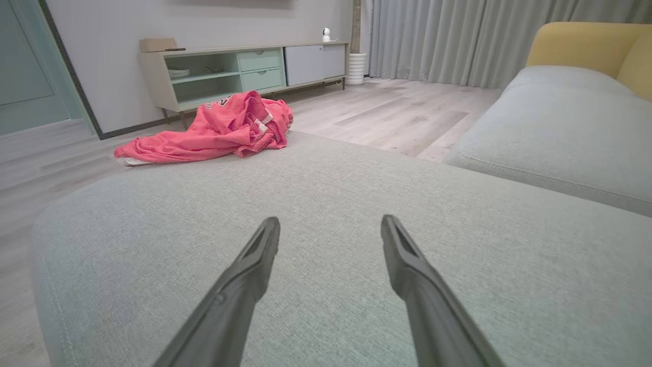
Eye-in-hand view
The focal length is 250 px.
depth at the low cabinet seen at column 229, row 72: 1.95 m
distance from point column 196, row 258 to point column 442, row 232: 0.23 m
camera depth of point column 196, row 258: 0.24 m
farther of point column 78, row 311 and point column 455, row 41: point column 455, row 41
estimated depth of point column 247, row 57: 1.93 m
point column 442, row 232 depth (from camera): 0.24 m
